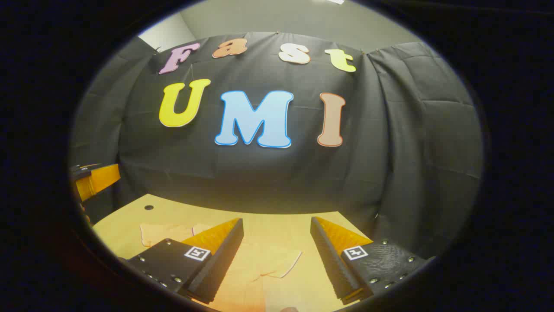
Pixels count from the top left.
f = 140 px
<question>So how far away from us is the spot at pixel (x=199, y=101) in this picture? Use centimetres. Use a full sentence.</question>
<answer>The camera sees the spot at pixel (x=199, y=101) at a depth of 55.6 cm.</answer>
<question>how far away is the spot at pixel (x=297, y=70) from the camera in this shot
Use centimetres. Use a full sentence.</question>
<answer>The camera is separated from the spot at pixel (x=297, y=70) by 61.1 cm.</answer>
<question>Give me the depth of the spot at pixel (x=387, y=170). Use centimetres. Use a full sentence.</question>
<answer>Seen from the camera, the spot at pixel (x=387, y=170) lies at a depth of 59.6 cm.</answer>
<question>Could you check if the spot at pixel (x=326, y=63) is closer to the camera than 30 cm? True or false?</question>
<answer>False.</answer>
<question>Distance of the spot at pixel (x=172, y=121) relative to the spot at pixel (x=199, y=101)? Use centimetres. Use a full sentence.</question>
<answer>As the crow flies, the spot at pixel (x=199, y=101) to the spot at pixel (x=172, y=121) is 18.3 cm.</answer>
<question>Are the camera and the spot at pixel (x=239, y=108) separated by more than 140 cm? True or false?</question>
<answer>False.</answer>
